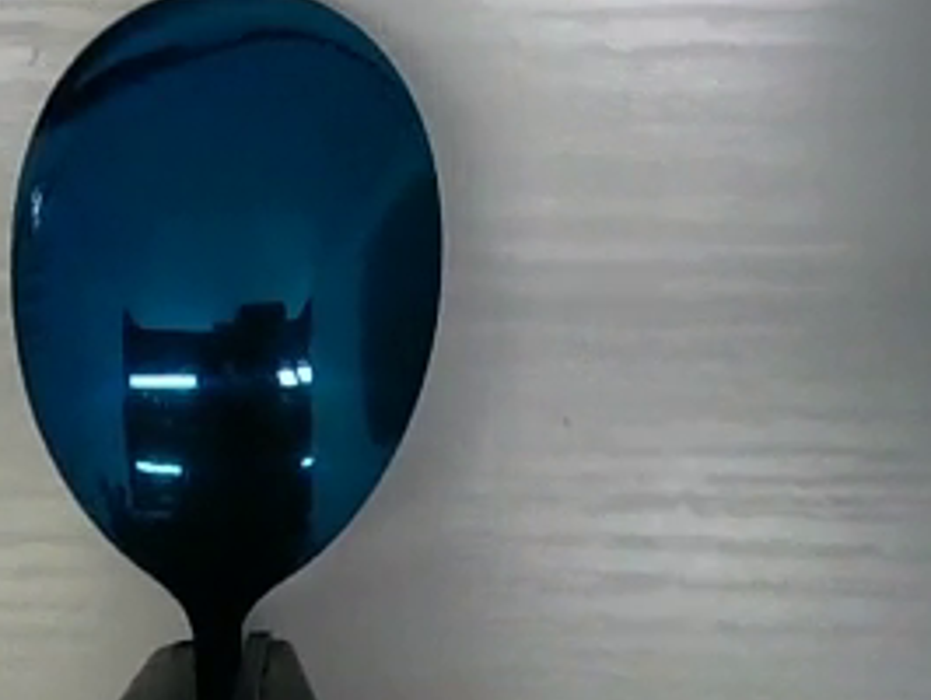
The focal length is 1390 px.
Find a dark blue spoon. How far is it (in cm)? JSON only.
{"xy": [225, 215], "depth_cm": 12.8}
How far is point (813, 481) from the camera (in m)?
0.148
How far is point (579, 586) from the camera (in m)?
0.153
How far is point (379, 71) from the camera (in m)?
0.128
